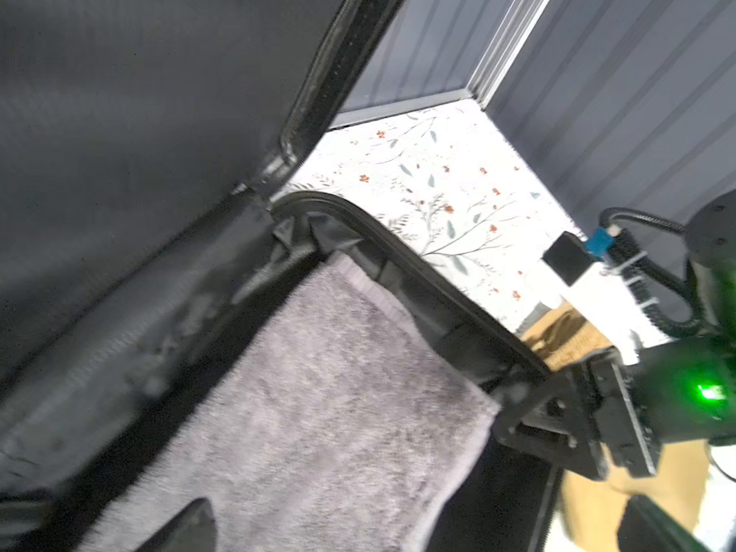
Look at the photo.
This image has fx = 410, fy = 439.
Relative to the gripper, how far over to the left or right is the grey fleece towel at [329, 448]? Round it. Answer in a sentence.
That's 3 inches to the left.

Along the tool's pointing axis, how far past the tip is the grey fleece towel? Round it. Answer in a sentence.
That'd be 7 inches.

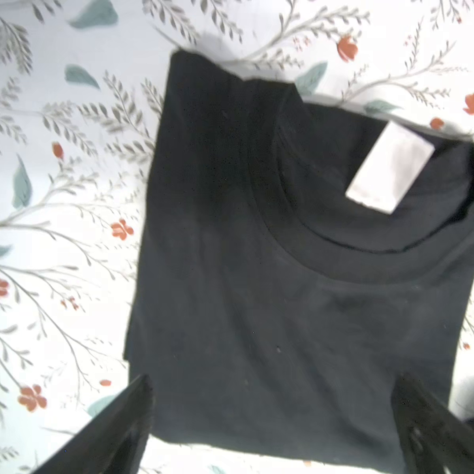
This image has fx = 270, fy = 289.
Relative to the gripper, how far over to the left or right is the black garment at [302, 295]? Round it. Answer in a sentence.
That's 1 inch to the right.

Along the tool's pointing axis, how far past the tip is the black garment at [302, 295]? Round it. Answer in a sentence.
That'd be 3 inches.

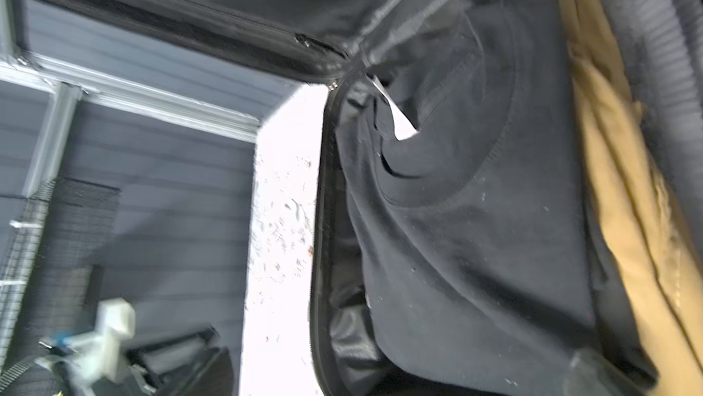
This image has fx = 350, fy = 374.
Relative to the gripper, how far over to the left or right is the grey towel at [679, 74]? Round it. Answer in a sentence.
That's 6 inches to the right.

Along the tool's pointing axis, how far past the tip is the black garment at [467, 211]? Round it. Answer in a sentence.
That'd be 5 inches.

